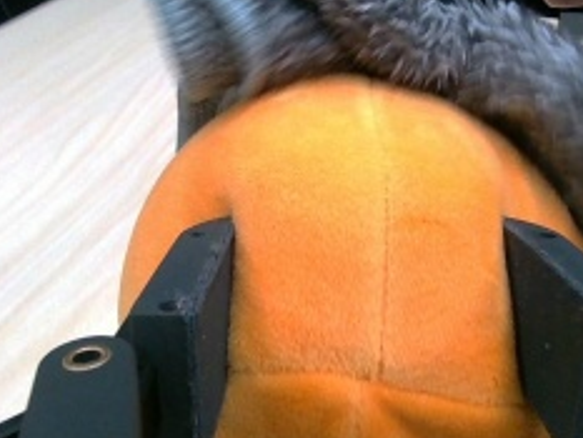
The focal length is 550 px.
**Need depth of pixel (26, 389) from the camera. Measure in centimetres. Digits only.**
21.6

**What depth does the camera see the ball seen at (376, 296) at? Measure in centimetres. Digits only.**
8.2

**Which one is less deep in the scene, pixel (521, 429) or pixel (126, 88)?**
pixel (521, 429)

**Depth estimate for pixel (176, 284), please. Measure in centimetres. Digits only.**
7.4

